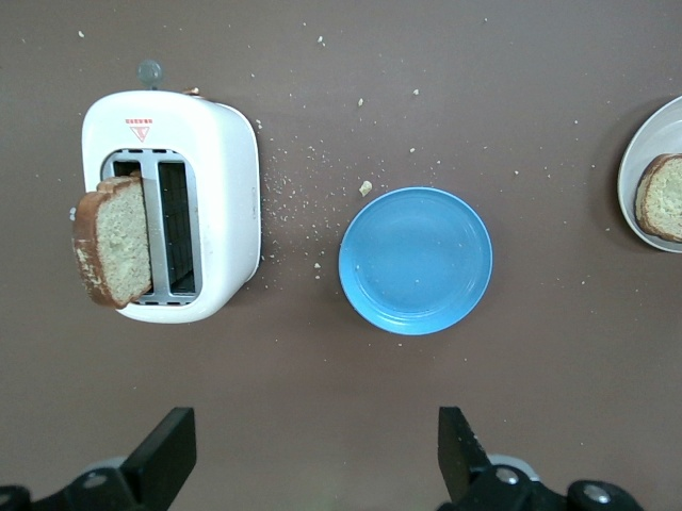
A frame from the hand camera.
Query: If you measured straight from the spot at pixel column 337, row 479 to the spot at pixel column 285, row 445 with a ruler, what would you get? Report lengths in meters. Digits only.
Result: 0.101
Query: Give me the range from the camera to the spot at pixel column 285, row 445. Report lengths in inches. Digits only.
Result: 24.8
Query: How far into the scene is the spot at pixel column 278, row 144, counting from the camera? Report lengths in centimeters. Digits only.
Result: 51.9
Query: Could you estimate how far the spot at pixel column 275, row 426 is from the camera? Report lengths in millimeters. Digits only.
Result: 622
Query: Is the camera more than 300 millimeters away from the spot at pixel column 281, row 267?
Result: yes
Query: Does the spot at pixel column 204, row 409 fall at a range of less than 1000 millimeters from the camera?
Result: yes
